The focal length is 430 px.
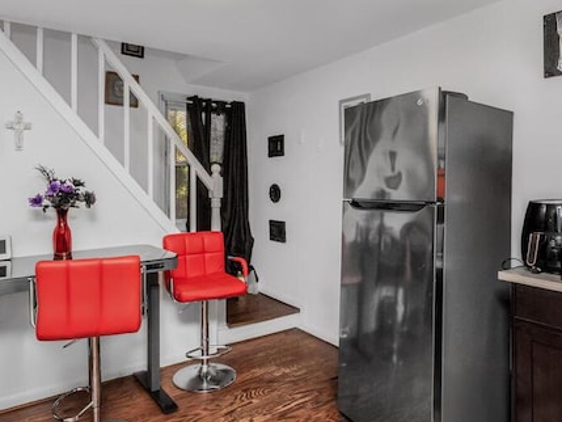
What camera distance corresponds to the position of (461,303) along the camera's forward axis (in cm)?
216

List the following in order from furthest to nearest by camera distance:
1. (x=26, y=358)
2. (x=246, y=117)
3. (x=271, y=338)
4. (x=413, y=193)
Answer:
(x=246, y=117) > (x=271, y=338) > (x=26, y=358) > (x=413, y=193)

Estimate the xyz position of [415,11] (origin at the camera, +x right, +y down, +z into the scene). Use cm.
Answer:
(82, -121, 253)

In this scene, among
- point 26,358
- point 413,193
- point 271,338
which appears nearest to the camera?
point 413,193

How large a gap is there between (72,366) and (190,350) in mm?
856

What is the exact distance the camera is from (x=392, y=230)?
224 centimetres

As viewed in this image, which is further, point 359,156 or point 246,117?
point 246,117

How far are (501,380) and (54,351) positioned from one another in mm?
2670

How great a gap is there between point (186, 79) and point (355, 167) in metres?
2.45

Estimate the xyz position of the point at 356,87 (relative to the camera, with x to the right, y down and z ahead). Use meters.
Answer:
(0.60, -1.00, 3.37)

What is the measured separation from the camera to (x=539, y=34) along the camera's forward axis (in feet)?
7.45

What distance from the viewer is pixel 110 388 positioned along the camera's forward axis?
2.92 meters

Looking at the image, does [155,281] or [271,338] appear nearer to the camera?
[155,281]

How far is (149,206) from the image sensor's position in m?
3.14

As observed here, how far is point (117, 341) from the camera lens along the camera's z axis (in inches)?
120

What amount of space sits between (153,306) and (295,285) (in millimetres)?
1649

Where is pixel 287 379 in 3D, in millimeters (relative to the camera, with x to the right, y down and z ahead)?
(39, 1158, 3074)

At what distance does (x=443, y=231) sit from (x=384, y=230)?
32 cm

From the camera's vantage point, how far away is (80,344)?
2914 millimetres

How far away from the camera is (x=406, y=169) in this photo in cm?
214

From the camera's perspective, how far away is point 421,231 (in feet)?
6.86

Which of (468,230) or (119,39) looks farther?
(119,39)

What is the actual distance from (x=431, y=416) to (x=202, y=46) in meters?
2.75
